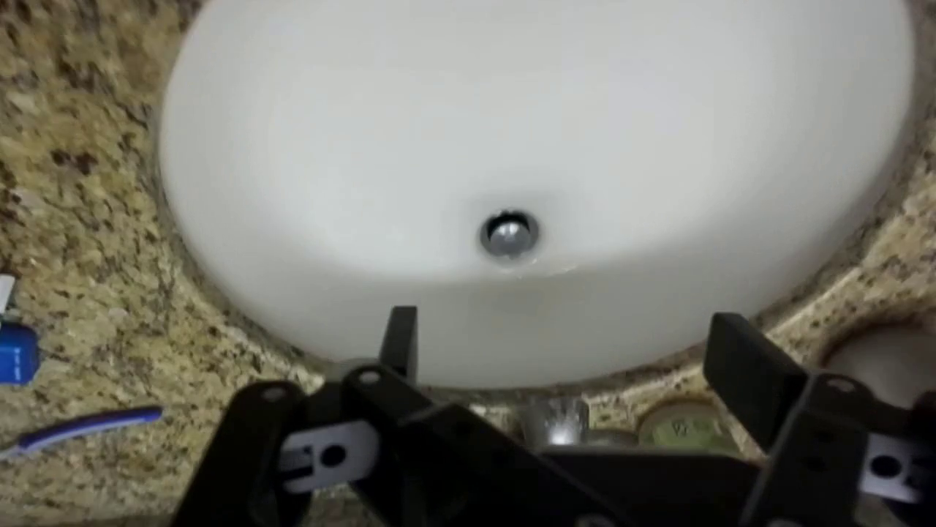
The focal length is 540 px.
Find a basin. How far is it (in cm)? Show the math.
Position in the image: (512, 110)
Edge pixels: (166, 193), (879, 193)
Size in the image = 879 - 166 = 713 px
Physical size ≈ 41.0 cm
Distance from the camera = focal length × physical size / size in the image = 540 × 41.0 / 713 = 31.1 cm
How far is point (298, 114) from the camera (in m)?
0.289
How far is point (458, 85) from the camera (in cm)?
28.7
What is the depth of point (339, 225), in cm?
33.8
